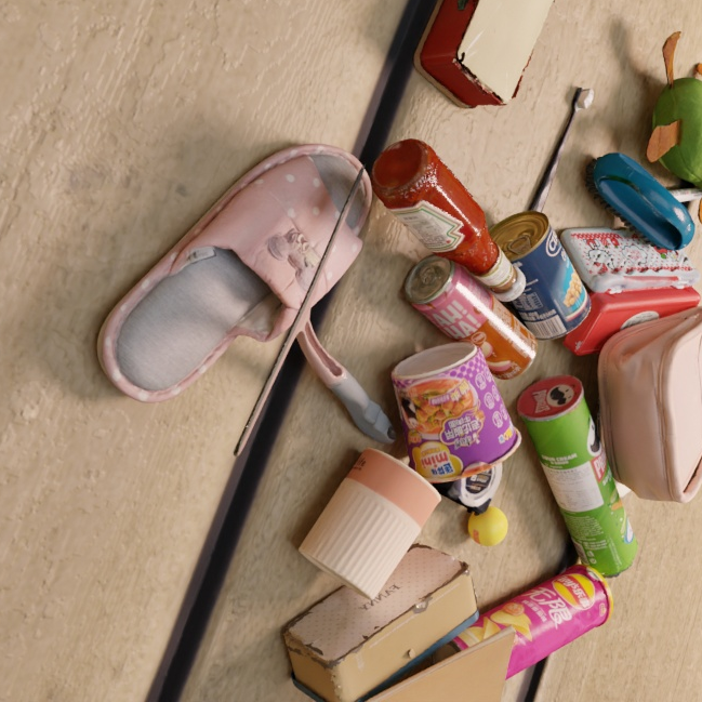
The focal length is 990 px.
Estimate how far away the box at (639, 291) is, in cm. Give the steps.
Endpoints: (577, 271), (698, 271)
True size ≈ 13.6 cm
Size in the image = 698 - 577 = 121 px
Distance = focal length * true size / size in the image = 990 * 13.6 / 121 = 111.3 cm
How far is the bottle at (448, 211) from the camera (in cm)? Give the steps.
Endpoints: (385, 148), (515, 300)
True size ≈ 17.0 cm
Size in the image = sqrt((515 - 385)^2 + (300 - 148)^2) = 200 px
Distance = focal length * true size / size in the image = 990 * 17.0 / 200 = 84.2 cm
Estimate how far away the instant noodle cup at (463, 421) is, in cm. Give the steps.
Endpoints: (428, 348), (473, 475)
True size ≈ 12.2 cm
Size in the image = sqrt((473 - 428)^2 + (475 - 348)^2) = 135 px
Distance = focal length * true size / size in the image = 990 * 12.2 / 135 = 89.5 cm
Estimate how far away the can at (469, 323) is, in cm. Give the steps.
Endpoints: (412, 266), (530, 365)
True size ≈ 14.6 cm
Size in the image = sqrt((530 - 412)^2 + (365 - 266)^2) = 154 px
Distance = focal length * true size / size in the image = 990 * 14.6 / 154 = 93.9 cm
